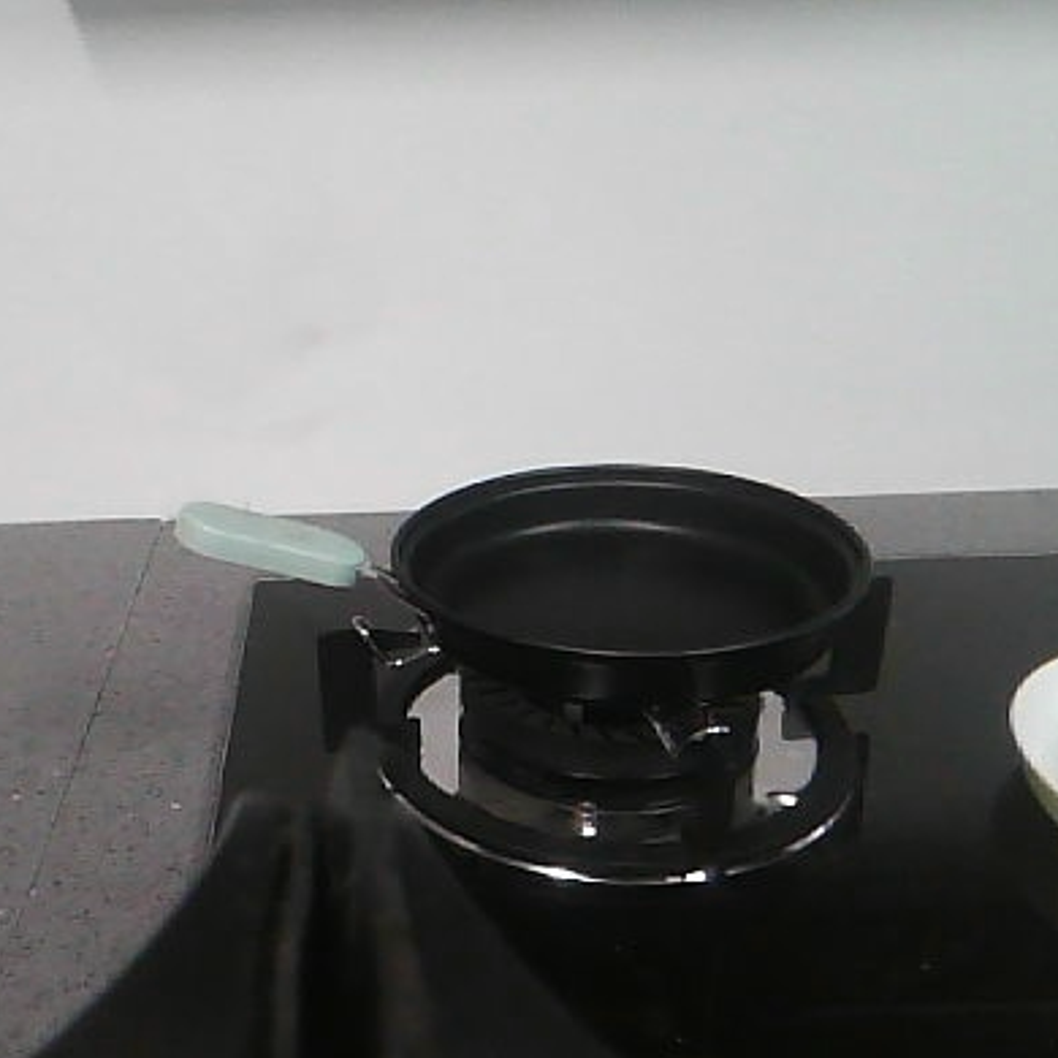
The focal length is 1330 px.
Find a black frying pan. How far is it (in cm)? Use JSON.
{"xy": [579, 581], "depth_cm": 52.8}
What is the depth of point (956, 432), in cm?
75.0
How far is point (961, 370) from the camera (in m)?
0.73
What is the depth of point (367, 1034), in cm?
8.8
